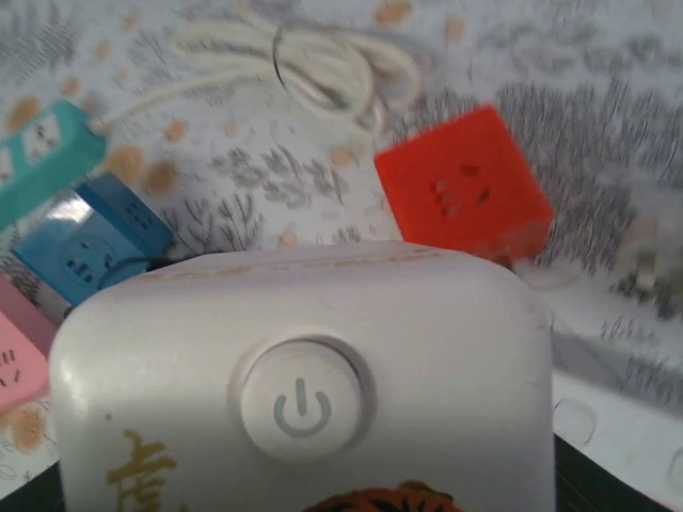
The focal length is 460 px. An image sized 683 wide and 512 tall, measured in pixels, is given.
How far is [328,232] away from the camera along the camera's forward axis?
27.7 cm

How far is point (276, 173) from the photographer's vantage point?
11.75 inches

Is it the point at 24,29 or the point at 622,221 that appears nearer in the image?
the point at 622,221

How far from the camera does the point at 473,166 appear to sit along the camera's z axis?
0.199m

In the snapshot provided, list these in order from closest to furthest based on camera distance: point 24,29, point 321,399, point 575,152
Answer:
point 321,399 < point 575,152 < point 24,29

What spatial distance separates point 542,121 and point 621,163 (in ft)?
0.148

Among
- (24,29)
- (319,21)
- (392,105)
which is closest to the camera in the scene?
(392,105)

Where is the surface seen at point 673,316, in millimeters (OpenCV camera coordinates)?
(150, 27, 214)

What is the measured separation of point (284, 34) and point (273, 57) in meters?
0.014

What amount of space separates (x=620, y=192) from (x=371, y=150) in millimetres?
133

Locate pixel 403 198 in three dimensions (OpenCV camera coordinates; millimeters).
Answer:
(27, -25, 204)

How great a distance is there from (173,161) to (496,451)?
32.5 cm

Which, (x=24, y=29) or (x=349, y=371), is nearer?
(x=349, y=371)

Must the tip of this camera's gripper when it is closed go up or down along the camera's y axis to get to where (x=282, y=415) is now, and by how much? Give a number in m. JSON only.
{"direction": "up", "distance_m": 0.019}

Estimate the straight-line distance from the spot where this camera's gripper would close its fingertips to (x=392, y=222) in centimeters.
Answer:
18.3

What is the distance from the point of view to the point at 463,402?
0.048 meters

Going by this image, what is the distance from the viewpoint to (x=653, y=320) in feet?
0.709

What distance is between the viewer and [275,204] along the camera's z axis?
29.3 centimetres

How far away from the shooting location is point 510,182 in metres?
0.192

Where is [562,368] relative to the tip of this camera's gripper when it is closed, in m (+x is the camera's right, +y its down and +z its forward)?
(0.108, 0.018, 0.126)

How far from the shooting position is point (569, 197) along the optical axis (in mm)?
241

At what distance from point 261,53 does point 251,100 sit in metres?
0.037

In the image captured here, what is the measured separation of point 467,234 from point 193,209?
19.7 centimetres

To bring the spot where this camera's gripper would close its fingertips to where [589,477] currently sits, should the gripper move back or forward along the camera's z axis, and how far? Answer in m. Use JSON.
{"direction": "back", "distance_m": 0.035}

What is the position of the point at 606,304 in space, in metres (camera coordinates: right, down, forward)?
(0.125, 0.023, 0.223)

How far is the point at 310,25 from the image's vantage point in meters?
0.323

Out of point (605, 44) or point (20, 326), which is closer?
point (605, 44)
